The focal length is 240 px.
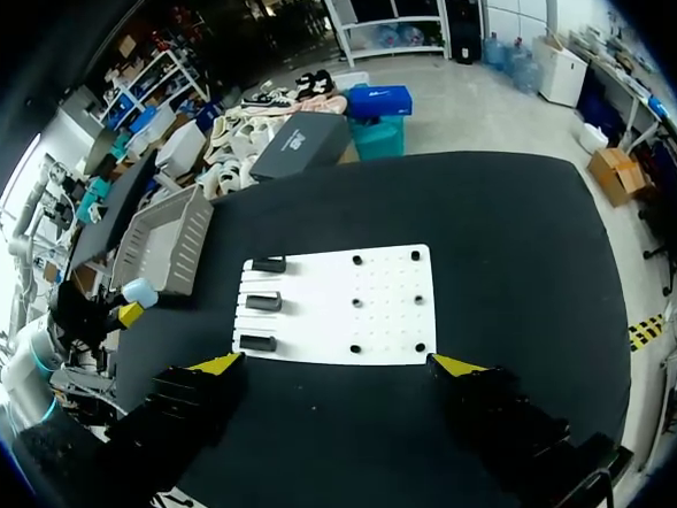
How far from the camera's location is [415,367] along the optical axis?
264 millimetres

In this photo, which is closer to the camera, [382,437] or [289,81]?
[382,437]

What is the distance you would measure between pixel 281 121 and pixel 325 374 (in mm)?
952

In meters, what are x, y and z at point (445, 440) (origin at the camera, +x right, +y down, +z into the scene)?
(0.133, 0.227, 0.210)

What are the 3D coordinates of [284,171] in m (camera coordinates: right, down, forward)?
(-0.161, -0.248, 0.686)

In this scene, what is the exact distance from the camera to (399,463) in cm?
21.2

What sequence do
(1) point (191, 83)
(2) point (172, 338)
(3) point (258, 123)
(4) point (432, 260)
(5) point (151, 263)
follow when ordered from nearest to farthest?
(4) point (432, 260)
(2) point (172, 338)
(5) point (151, 263)
(3) point (258, 123)
(1) point (191, 83)

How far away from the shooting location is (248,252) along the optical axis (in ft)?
1.372

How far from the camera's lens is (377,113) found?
1127 millimetres

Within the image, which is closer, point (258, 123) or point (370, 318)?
point (370, 318)

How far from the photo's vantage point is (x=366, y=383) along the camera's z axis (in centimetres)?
27.3

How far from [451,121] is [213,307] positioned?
6.066 feet

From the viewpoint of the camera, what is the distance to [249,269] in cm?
39.0

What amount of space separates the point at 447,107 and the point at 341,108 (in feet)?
3.904

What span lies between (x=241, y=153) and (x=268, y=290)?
76.3 cm

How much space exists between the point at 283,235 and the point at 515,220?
38.5cm

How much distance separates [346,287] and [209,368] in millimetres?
256

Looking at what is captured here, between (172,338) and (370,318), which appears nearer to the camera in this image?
(370,318)

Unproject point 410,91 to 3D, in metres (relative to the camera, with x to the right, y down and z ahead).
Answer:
(0.639, -1.459, 1.739)

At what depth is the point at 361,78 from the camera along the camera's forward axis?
130.5 cm

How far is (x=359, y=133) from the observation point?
3.790ft

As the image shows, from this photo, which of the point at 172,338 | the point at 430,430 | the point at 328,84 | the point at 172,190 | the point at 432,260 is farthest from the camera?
the point at 172,190

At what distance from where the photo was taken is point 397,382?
0.263 m
